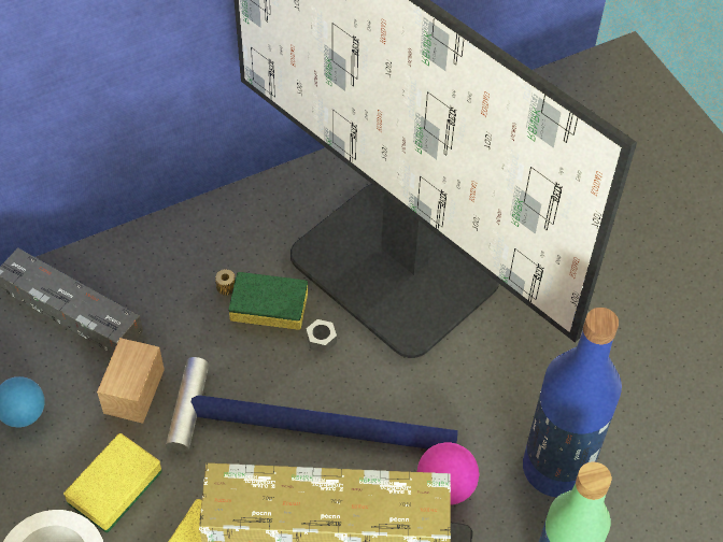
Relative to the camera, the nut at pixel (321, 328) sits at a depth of 1.57 meters.
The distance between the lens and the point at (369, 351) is 1.56 meters.
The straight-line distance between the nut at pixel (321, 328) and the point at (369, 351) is 0.06 meters.
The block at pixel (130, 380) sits 1.47 meters from the camera.
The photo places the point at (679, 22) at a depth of 2.71 meters.
